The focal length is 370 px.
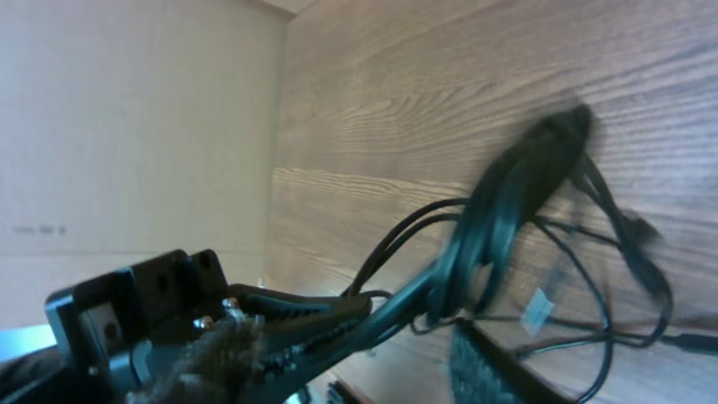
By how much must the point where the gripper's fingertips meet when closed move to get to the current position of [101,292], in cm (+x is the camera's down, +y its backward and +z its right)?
(-0.1, -3.7, -9.2)

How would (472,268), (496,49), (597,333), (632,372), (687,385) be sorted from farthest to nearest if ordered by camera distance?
(496,49), (597,333), (632,372), (687,385), (472,268)

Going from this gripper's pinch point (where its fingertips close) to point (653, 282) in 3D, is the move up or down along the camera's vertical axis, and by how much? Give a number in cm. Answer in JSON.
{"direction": "down", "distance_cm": 2.9}

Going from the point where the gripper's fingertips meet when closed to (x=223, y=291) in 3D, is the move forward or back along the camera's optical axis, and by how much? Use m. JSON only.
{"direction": "forward", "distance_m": 0.077}

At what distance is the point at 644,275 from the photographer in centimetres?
28.6

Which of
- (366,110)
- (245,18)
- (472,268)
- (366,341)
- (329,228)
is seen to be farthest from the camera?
(245,18)

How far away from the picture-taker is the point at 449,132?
46.2cm

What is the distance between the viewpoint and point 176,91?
825 mm

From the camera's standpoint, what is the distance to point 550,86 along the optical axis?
35.7 cm

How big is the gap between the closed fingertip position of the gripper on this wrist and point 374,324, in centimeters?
4.2

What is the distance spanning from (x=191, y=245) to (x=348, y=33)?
0.60m

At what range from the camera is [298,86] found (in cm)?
85.4

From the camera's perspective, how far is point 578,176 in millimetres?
330

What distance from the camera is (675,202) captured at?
0.27 metres

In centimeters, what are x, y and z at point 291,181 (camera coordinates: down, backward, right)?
(-4.4, -86.2, -15.3)

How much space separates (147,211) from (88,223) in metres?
0.11

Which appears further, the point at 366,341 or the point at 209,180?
the point at 209,180

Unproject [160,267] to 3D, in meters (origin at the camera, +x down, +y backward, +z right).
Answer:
(0.030, -0.159, -0.085)

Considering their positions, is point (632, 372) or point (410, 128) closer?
point (632, 372)

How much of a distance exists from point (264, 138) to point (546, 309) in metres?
0.78

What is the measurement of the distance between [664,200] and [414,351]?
33.8 centimetres

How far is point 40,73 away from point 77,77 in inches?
2.19

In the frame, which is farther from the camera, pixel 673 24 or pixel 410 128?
pixel 410 128

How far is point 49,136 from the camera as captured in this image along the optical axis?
2.308 feet

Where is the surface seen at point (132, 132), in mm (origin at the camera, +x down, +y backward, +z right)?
(-145, -784, -484)

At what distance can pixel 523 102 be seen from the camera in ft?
1.25

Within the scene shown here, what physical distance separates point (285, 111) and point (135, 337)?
836 mm
